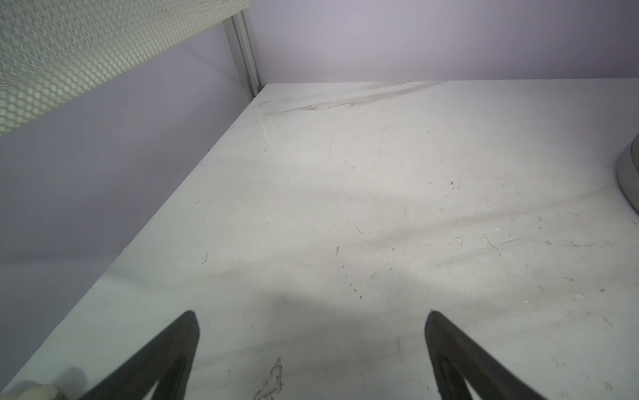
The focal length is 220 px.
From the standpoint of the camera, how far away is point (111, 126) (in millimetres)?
216

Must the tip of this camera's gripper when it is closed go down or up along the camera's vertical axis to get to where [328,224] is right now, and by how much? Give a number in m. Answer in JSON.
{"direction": "up", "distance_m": 0.027}

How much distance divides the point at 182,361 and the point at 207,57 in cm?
37.8

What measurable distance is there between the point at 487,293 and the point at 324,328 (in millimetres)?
112

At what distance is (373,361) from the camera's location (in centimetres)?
13.6

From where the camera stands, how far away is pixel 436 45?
1.139ft

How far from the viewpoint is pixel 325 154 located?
273 millimetres

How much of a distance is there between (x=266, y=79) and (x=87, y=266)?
39.8 cm

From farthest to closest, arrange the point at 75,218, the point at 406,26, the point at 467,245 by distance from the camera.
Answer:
the point at 406,26 → the point at 75,218 → the point at 467,245

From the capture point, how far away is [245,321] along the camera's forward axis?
0.529 feet

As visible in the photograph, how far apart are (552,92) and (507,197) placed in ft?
0.706

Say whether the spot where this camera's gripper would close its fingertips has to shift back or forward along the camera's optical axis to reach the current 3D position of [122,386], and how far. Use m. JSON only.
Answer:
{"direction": "back", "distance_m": 0.035}

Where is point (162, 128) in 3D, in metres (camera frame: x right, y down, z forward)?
(-0.178, -0.076, 0.265)

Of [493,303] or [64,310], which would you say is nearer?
[493,303]

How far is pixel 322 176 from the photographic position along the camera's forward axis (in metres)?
0.249

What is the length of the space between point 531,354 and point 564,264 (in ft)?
0.233

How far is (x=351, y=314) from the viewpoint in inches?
6.09

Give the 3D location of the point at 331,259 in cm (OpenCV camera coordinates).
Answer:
(1.5, 4.8, 18.3)

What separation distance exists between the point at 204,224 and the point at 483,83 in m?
0.422

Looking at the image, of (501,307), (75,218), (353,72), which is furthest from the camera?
(353,72)

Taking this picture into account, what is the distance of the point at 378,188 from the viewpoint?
0.225m

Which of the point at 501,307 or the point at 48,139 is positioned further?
the point at 48,139

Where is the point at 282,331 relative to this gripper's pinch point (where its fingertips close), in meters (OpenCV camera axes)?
(-0.020, 0.035, 0.060)

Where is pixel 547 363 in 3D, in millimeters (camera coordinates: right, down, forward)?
(131, 87, 125)

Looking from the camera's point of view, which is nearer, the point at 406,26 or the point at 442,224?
the point at 442,224

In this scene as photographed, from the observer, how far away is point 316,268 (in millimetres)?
180

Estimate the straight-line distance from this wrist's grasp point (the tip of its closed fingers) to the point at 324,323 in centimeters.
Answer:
6.7
